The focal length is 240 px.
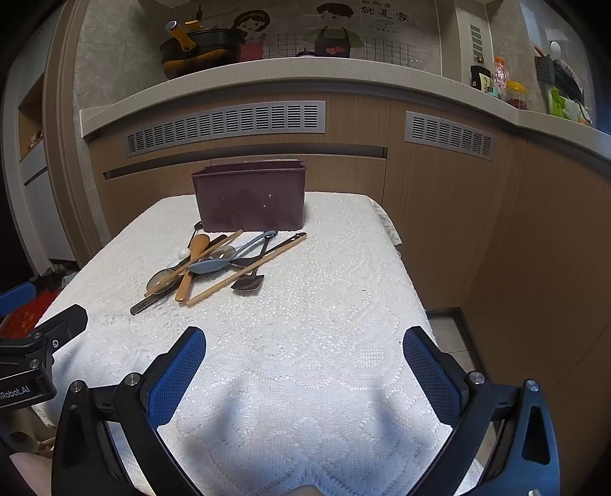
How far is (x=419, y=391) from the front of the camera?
158 mm

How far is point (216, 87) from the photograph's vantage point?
0.412 metres

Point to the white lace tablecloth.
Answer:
(344,290)

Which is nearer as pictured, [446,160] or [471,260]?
[446,160]

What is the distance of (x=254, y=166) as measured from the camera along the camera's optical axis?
396 mm

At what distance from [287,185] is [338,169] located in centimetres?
24.2

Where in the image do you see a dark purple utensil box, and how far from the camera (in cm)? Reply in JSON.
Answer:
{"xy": [250, 197], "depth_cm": 35.5}

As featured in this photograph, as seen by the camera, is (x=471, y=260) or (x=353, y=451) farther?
(x=471, y=260)

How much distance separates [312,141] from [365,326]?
443mm

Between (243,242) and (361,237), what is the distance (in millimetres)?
189

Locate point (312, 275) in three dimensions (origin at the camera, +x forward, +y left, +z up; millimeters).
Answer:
(294, -11, -20)

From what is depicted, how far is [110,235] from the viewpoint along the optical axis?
0.675 metres

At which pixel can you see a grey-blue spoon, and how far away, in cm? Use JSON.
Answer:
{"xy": [229, 260], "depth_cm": 29.7}

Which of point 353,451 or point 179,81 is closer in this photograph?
point 353,451

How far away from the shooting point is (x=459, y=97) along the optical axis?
0.369m

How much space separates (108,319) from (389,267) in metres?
0.377

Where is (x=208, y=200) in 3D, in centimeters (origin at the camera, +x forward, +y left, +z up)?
(35.7, 15.6, 9.5)

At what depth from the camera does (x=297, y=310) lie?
244mm

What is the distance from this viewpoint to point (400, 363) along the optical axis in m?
0.185

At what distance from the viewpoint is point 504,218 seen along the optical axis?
513mm
